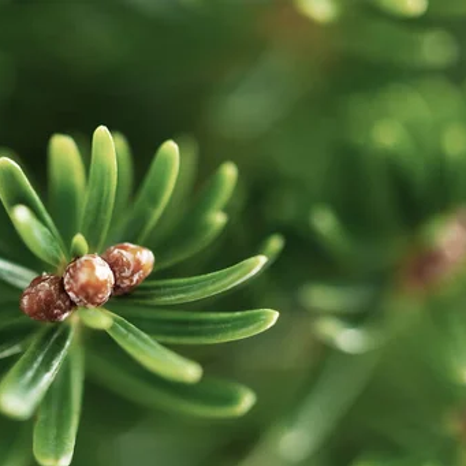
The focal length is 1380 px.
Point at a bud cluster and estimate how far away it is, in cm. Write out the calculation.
Location: (88, 282)
Edges: (21, 309), (153, 254)
Size in pixels = √((153 − 21)² + (309 − 254)²) = 143 px
Actual size ≈ 1.4 cm
Depth = focal length × actual size / size in pixels = 1380 × 1.4 / 143 = 13.5 cm
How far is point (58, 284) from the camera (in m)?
0.132
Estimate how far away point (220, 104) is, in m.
0.191
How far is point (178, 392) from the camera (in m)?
0.147
